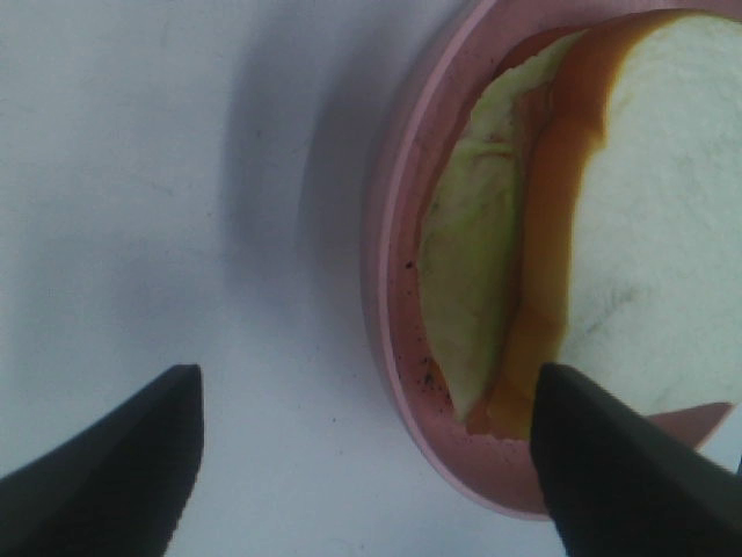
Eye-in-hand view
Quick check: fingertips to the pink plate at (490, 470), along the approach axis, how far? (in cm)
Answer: 7.2
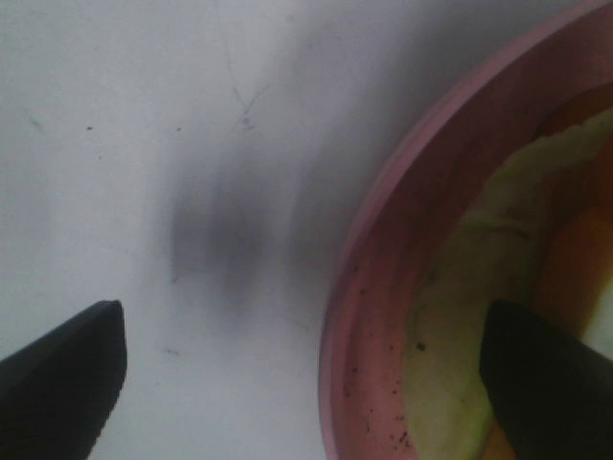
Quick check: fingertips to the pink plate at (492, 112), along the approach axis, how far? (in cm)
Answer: 2.6
